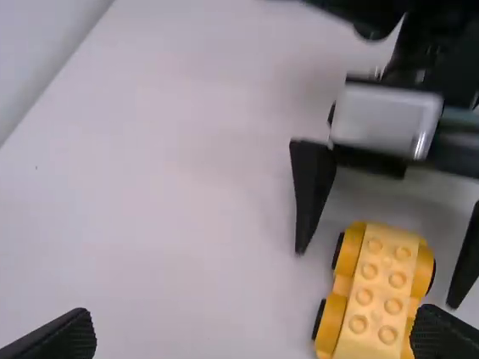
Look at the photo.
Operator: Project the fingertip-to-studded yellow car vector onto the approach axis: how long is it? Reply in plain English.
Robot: Only counting the approach direction, the studded yellow car is forward of the fingertip plane by 7.1cm.
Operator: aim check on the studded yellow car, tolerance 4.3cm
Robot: no
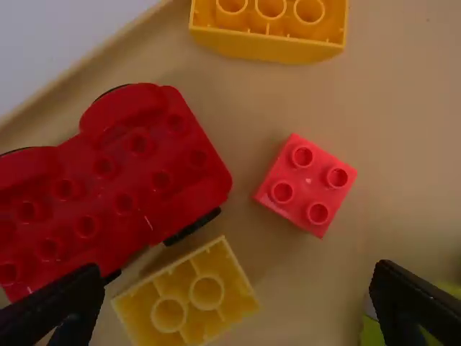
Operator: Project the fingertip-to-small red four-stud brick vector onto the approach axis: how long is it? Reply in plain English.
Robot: Only counting the approach direction, the small red four-stud brick is forward of the fingertip plane by 3.2cm.
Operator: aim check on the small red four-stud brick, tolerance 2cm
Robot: no
